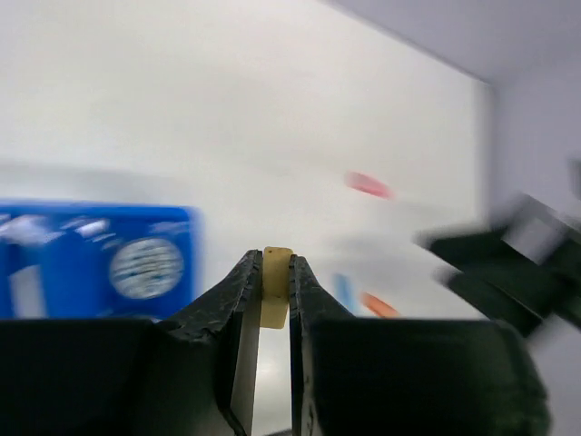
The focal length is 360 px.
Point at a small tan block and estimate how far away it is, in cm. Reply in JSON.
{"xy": [277, 292], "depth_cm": 14.4}
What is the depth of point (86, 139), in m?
0.397
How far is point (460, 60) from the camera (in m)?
0.729
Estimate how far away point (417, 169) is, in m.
0.664
